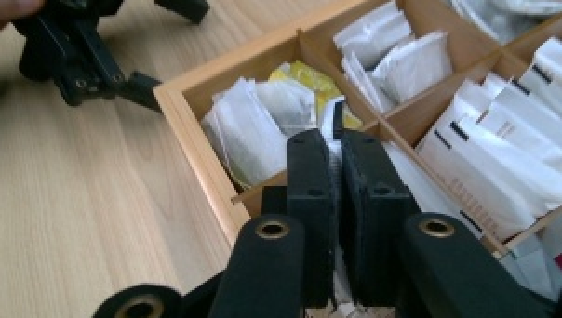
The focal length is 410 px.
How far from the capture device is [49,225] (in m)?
0.258

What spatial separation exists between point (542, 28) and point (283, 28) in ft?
0.412

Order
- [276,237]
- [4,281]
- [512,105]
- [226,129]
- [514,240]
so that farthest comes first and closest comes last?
[4,281], [226,129], [512,105], [514,240], [276,237]

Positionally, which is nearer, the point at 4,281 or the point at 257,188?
the point at 257,188

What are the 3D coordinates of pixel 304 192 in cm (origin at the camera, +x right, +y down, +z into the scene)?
(0.5, 0.6, 7.9)

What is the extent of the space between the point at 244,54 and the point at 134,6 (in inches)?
8.62

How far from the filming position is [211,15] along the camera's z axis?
0.343m

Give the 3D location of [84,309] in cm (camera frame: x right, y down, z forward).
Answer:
(-10.6, 8.1, 22.8)

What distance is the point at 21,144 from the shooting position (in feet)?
0.977

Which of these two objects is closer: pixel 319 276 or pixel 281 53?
pixel 319 276

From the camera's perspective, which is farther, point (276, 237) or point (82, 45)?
point (82, 45)

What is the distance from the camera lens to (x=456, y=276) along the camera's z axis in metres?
0.058

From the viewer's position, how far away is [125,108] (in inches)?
11.79

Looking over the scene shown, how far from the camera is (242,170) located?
7.47 inches

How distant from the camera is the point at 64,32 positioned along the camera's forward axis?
0.808ft

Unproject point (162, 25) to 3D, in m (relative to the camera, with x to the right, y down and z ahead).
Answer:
(-0.102, -0.116, 0.346)

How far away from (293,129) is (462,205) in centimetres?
8.1

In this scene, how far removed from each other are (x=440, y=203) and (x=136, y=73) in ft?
0.657

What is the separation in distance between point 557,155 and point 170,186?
20.7 cm

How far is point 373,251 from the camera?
0.079m

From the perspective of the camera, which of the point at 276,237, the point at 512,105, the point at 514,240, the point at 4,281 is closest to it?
the point at 276,237

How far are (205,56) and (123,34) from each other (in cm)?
8.6

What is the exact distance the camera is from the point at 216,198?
0.540ft
